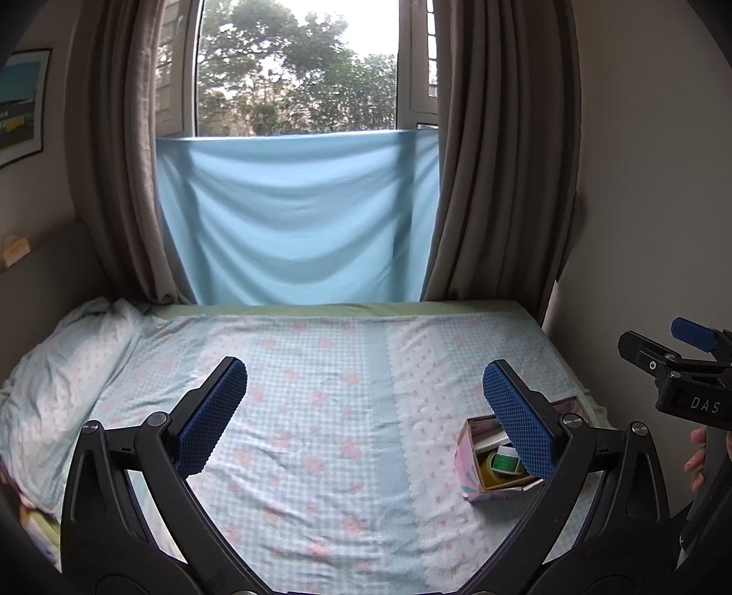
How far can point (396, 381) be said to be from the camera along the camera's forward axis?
2.416 feet

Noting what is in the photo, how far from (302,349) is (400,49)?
1.147 metres

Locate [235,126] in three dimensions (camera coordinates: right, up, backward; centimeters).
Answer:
(-53.5, 62.7, -94.3)

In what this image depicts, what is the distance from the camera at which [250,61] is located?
2.679 feet

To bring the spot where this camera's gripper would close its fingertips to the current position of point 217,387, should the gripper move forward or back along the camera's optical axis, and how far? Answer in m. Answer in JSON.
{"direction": "back", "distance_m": 0.042}

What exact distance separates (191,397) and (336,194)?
1.071 metres

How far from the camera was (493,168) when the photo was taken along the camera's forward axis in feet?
2.739

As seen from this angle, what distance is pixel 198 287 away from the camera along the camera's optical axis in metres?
1.230

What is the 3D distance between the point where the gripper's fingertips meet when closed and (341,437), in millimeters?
566

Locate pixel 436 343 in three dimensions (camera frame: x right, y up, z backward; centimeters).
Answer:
(22.1, -20.2, -86.3)

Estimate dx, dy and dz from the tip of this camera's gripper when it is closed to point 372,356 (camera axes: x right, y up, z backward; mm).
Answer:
(17, -195, -691)

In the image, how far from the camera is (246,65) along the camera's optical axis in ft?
2.704

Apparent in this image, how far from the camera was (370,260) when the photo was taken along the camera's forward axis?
1223 mm

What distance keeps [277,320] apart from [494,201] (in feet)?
2.906

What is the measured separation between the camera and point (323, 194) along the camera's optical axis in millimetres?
1076

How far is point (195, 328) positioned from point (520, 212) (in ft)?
4.218

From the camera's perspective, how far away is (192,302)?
1214mm

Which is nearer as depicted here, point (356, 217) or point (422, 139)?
point (422, 139)

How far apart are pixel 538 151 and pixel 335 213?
0.843 m

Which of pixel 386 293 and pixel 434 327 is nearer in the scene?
pixel 434 327

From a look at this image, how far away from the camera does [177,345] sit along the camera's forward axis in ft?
2.626

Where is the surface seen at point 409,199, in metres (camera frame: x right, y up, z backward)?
(0.173, 0.326, -1.106)

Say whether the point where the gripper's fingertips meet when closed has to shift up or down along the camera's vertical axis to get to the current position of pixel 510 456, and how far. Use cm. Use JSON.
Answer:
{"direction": "down", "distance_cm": 32.0}

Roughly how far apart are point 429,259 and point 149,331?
3.657ft

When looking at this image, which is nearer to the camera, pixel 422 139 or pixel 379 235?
pixel 422 139
